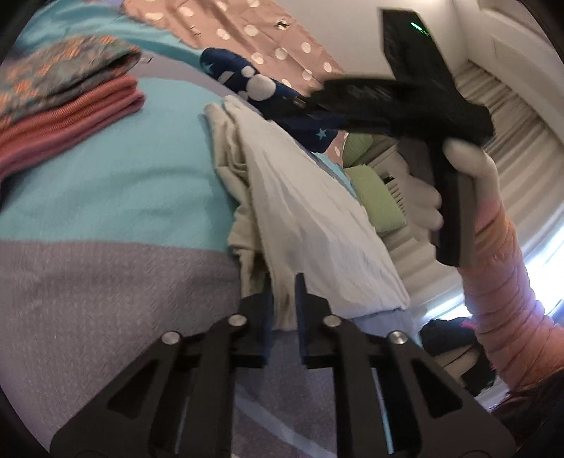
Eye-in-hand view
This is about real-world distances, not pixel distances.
distance from the spot at [439, 292] to the spot at [327, 86] is roughly 1.48 metres
In this image, the depth of the spot at [233, 330] is roughly 0.07 metres.
Comparing how far the spot at [152, 87] and the spot at [439, 292] are from the camera, the farther is the spot at [439, 292].
The distance separating the spot at [244, 287] and the spot at [152, 87] is roughly 0.24 metres.
In this image, the depth of the spot at [302, 366] is roughly 0.11 metres.
The 3D distance between the spot at [267, 181] and the spot at [233, 330] comes to 0.11 metres.
Seen from the camera, the spot at [327, 86] lies at a depth of 0.11 metres.
The scene depth at the spot at [244, 287] is 0.12 metres.
